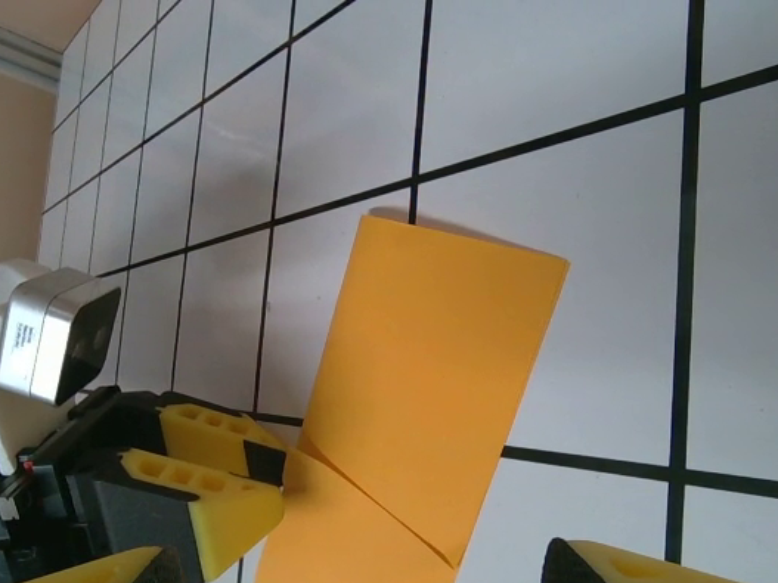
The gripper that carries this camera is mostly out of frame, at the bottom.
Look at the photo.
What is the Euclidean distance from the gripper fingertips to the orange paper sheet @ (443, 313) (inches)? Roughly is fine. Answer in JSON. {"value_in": 5}
